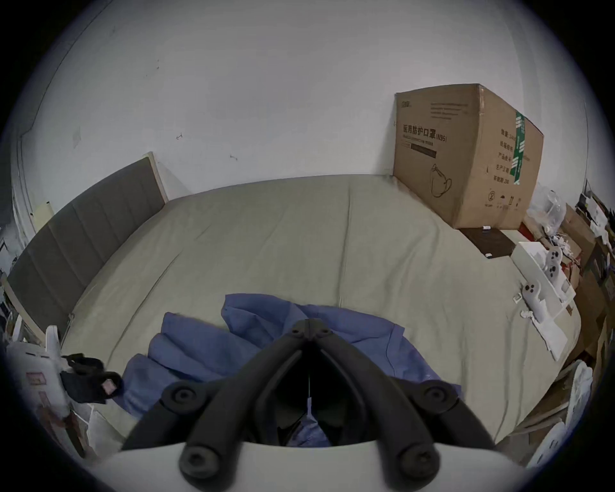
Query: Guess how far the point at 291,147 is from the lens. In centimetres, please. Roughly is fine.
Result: 89
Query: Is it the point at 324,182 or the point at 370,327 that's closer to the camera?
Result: point at 370,327
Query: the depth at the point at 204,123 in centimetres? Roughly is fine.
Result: 76
